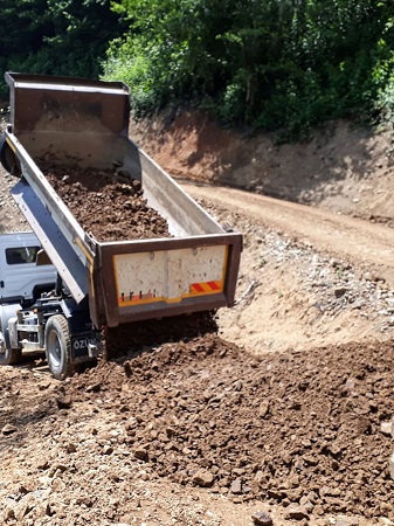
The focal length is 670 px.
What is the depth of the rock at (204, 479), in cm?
466.4
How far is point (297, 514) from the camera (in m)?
4.145
